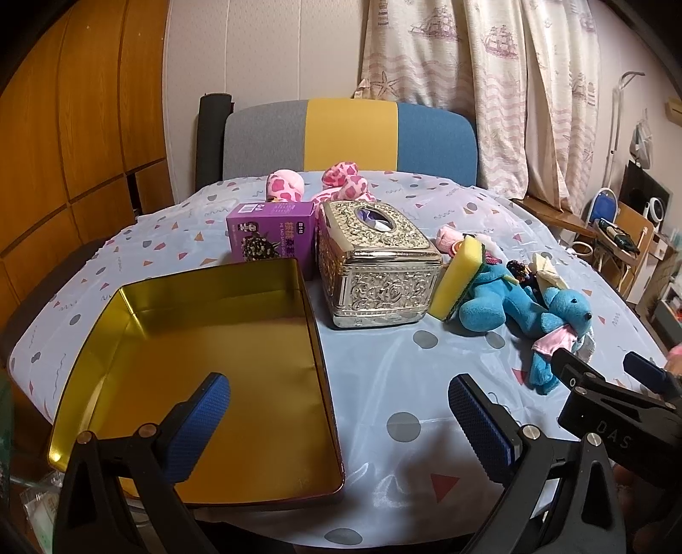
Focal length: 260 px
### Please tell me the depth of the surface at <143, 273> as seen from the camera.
Its depth is about 409 millimetres.

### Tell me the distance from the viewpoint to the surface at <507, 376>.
Roughly 251 millimetres.

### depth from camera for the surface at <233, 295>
It's about 345 millimetres away.

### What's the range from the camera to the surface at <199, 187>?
It's roughly 1088 millimetres from the lens.

